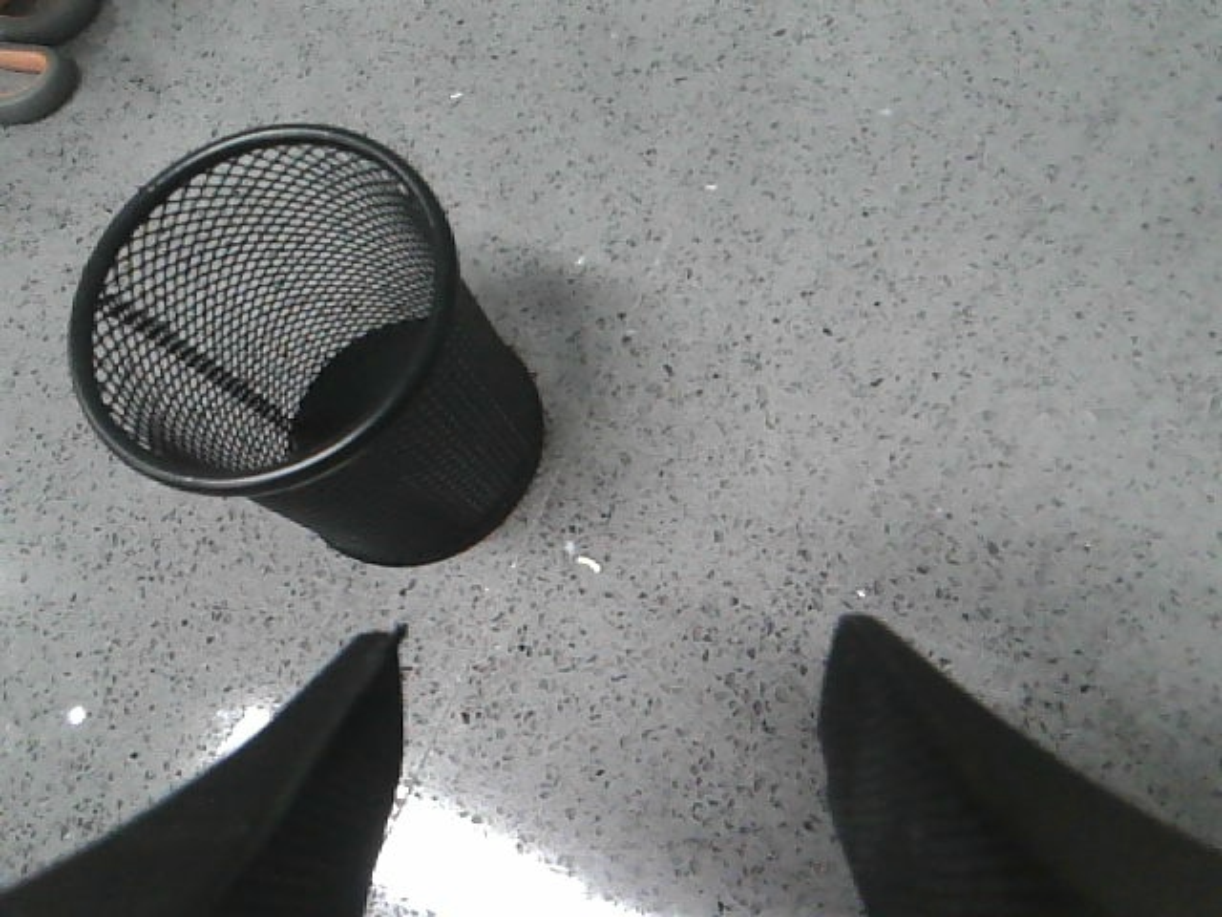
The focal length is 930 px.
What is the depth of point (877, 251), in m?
0.29
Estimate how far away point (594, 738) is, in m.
0.25
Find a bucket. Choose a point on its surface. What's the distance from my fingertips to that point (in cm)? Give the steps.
Where the fingertips would meet: at (623, 692), depth ≈ 11.7 cm
Bucket: at (287, 344), depth ≈ 28.1 cm
Forward = object depth - fingertip depth = 28.1 - 11.7 = 16.4 cm
Right of the fingertips ≈ -10.0 cm
Down from the fingertips ≈ -6.0 cm
Total distance = √(forward² + right² + down²) = √(16.4² + (-10.0)² + (-6.0)²) = 20.1 cm
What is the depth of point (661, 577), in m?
0.27
